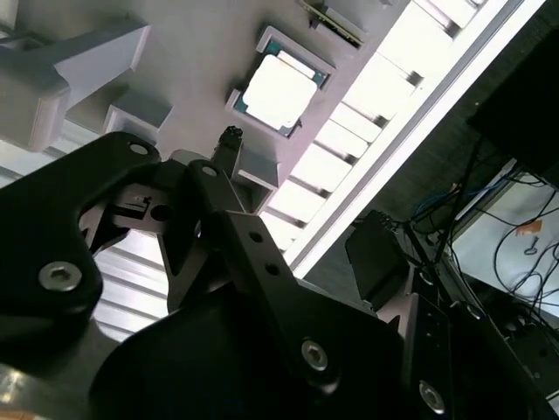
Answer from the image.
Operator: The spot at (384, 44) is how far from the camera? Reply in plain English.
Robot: The distance from the camera to the spot at (384, 44) is 9.7 inches.
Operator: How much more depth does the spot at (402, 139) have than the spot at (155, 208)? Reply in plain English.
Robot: The spot at (402, 139) is farther from the camera than the spot at (155, 208) by 7.5 inches.
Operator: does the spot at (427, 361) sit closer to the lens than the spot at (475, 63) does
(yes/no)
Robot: yes
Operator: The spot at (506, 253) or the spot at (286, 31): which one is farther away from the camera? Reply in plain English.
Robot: Looking at the spot at (506, 253) and the spot at (286, 31), the one further back is the spot at (506, 253).
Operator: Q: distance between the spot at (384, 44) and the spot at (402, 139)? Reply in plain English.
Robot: The 3D distance between the spot at (384, 44) and the spot at (402, 139) comes to 3.1 inches.
